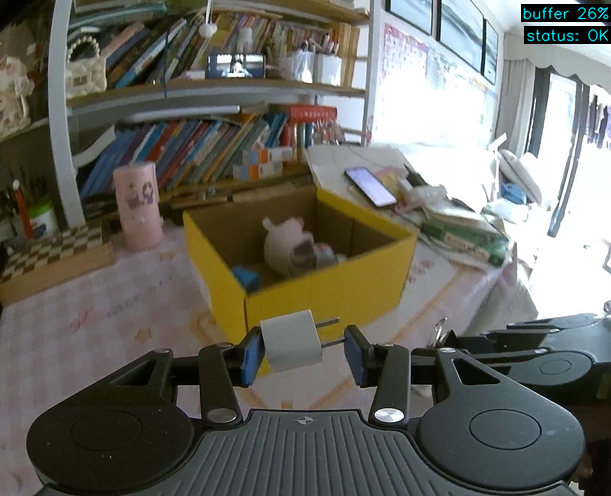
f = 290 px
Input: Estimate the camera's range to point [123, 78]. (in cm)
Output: 43.9
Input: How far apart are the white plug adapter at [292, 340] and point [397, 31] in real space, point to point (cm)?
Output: 171.7
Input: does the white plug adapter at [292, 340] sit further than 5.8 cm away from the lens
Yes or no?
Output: yes
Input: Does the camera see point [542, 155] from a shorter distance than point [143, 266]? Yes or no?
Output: no
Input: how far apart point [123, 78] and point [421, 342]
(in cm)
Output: 77.1
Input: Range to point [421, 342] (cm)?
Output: 34.4
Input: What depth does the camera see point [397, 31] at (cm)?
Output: 112.2
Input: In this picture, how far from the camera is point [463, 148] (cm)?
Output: 199.7
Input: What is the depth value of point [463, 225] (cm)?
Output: 58.2
